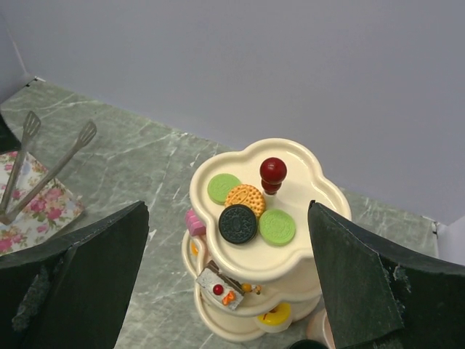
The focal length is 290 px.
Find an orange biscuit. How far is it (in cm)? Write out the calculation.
Position in the image: (244, 194)
Opposite edges: (229, 193), (265, 204)
Size in the image = √((265 − 229)² + (204 − 193)²) = 38 px
Physical size ≈ 4.6 cm
Depth = focal length × physical size ÷ size in the image = 290 × 4.6 ÷ 38 = 35.1 cm
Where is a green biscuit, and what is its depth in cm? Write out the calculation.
Position in the image: (221, 183)
Opposite edges: (211, 198), (231, 174)
Size in the image = √((231 − 211)² + (198 − 174)²) = 31 px
Physical size ≈ 4.3 cm
Depth = focal length × physical size ÷ size in the image = 290 × 4.3 ÷ 31 = 40.2 cm
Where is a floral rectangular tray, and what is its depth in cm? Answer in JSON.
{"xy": [54, 209], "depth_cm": 57.0}
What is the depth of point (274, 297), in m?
0.40
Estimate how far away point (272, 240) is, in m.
0.33
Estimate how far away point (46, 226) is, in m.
0.55
